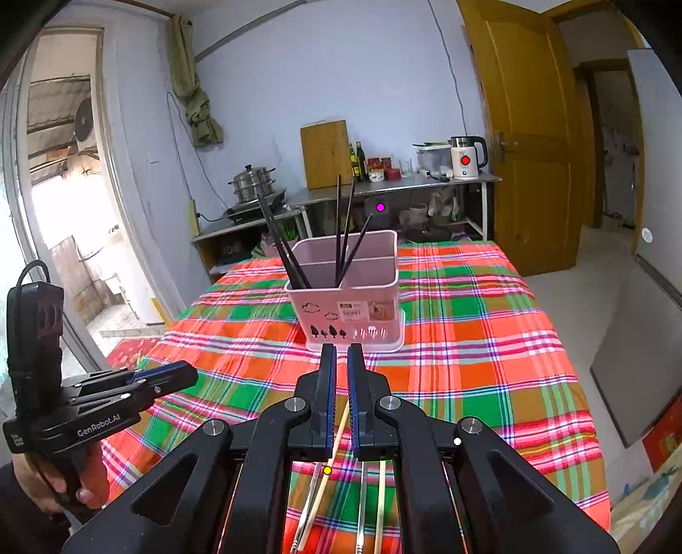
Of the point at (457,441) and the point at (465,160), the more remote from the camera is the point at (465,160).
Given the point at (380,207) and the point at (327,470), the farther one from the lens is the point at (380,207).
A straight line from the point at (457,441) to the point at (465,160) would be 142cm long.
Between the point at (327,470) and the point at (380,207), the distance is 159cm.
